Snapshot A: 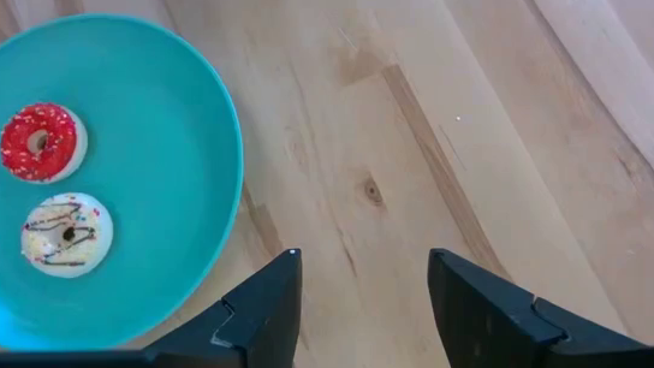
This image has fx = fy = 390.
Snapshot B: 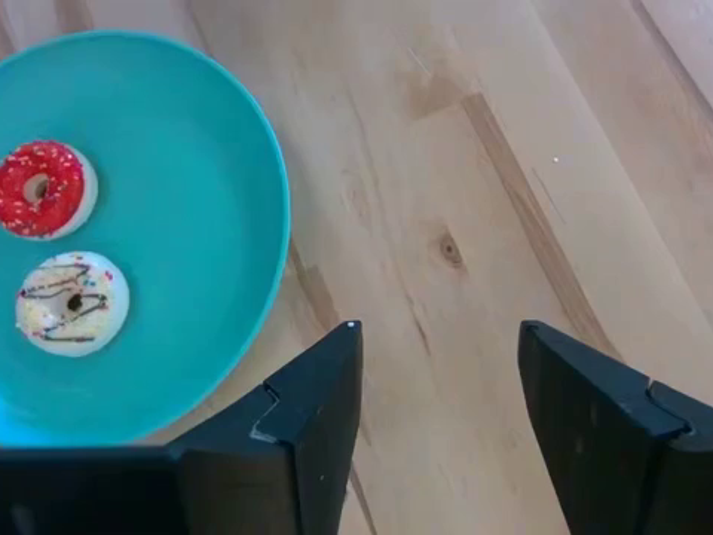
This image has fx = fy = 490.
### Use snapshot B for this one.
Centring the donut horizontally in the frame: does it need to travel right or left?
Right.

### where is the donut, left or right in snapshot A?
Left.

